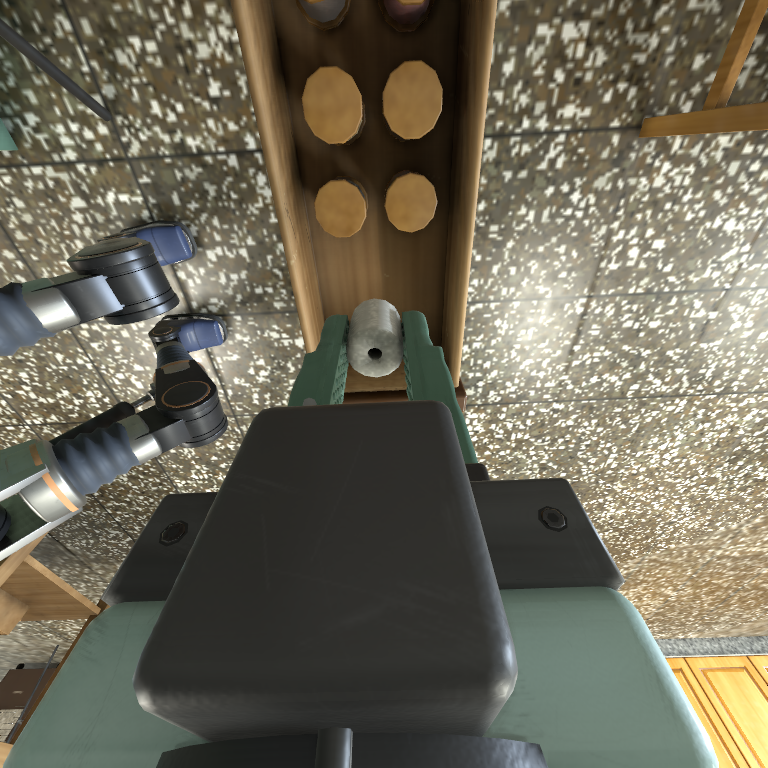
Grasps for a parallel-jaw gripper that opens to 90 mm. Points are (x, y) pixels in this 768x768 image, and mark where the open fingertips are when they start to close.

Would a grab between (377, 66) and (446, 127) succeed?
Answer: No

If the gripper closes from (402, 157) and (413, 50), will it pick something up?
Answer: Yes

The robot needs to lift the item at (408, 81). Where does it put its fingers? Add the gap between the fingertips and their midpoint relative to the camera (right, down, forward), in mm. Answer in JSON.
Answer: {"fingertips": [[403, 52], [414, 155]], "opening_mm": 47, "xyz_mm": [15, -164, 194]}

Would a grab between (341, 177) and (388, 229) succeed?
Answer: No

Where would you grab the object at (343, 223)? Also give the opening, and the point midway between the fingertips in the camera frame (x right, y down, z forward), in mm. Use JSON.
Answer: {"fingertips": [[336, 165], [349, 239]], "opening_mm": 45, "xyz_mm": [-28, -123, 223]}

